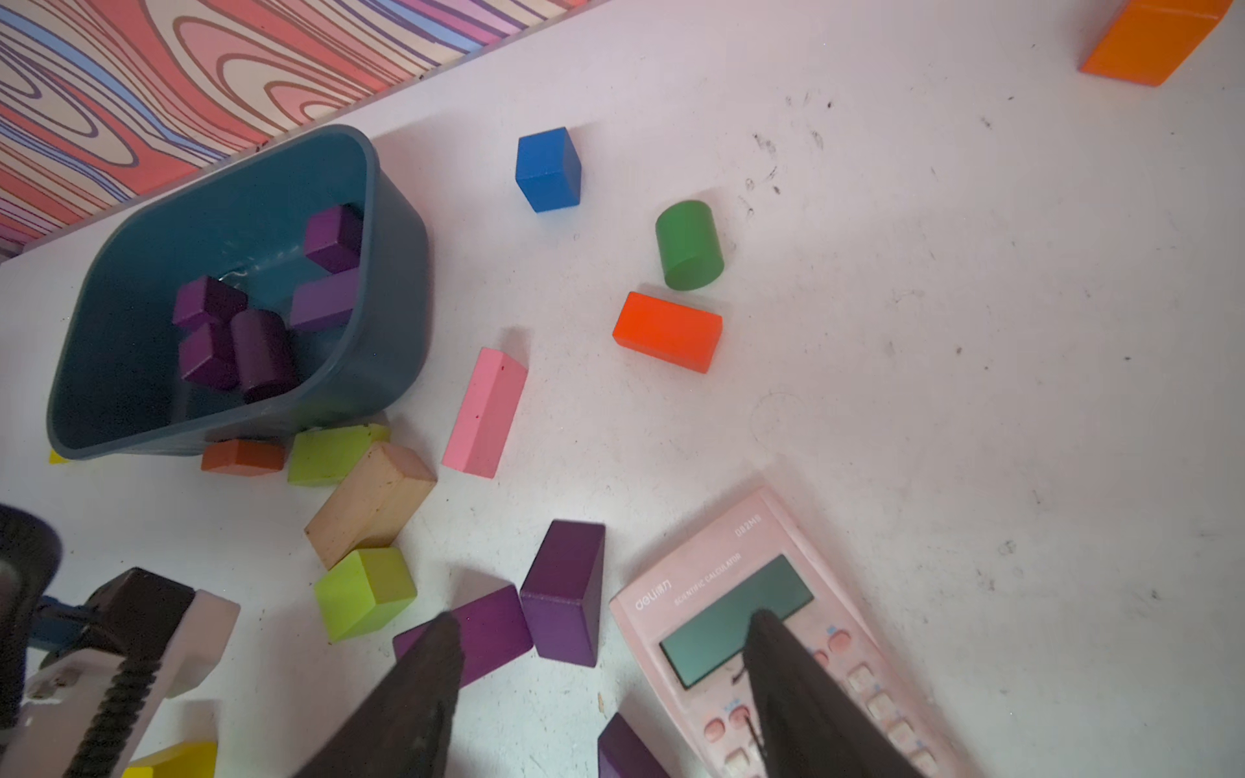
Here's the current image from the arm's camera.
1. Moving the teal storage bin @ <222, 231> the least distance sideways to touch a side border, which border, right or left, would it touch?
left
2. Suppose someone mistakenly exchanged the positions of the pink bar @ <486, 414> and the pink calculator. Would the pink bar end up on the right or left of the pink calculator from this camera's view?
right
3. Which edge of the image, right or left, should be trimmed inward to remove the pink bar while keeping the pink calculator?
left
